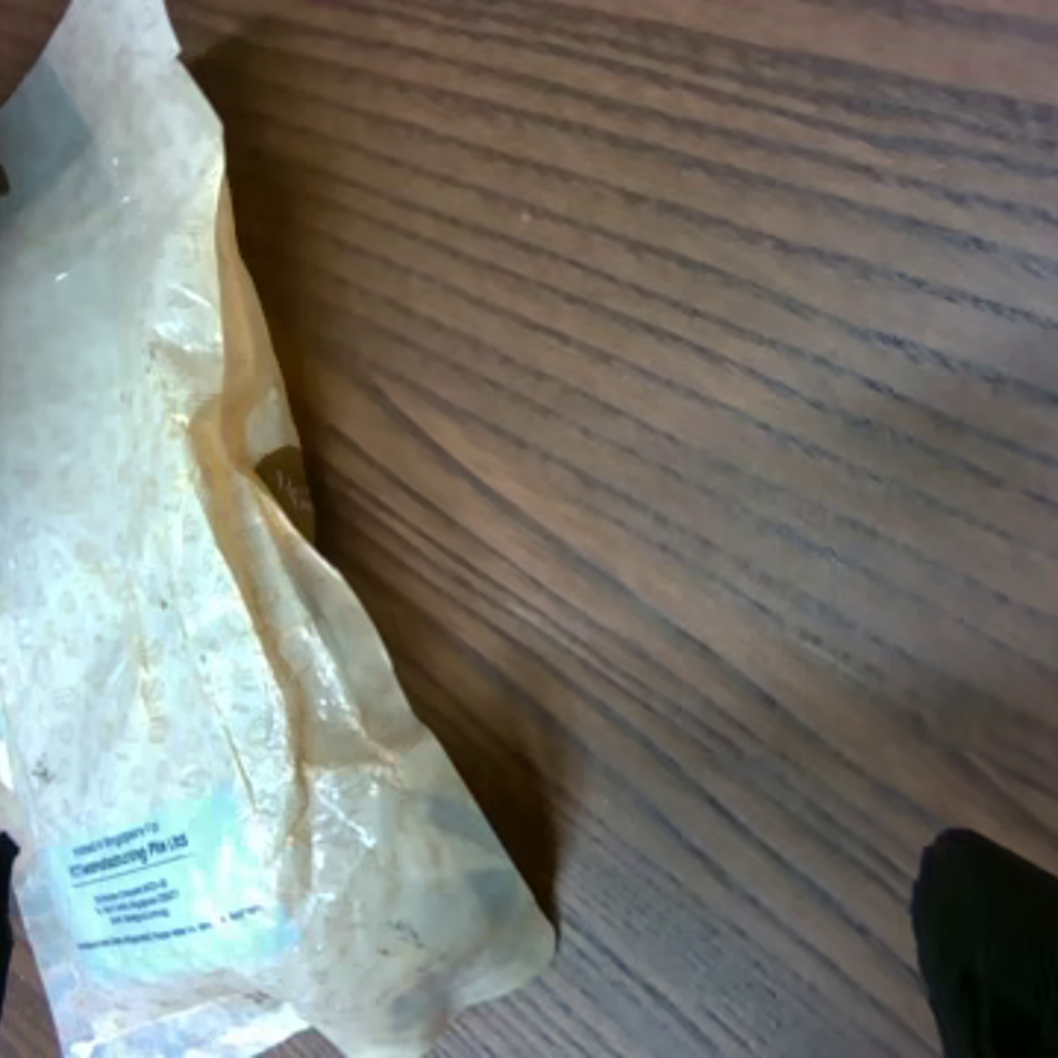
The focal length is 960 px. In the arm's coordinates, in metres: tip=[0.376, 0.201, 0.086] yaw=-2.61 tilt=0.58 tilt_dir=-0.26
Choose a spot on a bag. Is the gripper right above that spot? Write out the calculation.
Bag: at (268, 880)
Where the gripper would land: (693, 696)
Gap right in the picture ≈ -0.069 m
Gap up in the picture ≈ -0.033 m
Picture right, in the arm's axes = (cos(yaw), sin(yaw)) = (cos(-2.61), sin(-2.61)) = (-0.862, -0.507)
Picture up, in the arm's axes = (-sin(yaw), cos(yaw)) = (0.507, -0.862)
Move = gap right × picture right + gap up × picture up = -0.069 × (-0.862, -0.507) + (-0.033) × (0.507, -0.862) = (0.043, 0.063) m
New position = tip + move = (0.376, 0.201) + (0.043, 0.063) = (0.419, 0.264) m
Length of the move = √(0.043² + 0.063²) = 0.076 m
Lined up (within 0.02 m)? 0.076 ≥ 0.02, so no
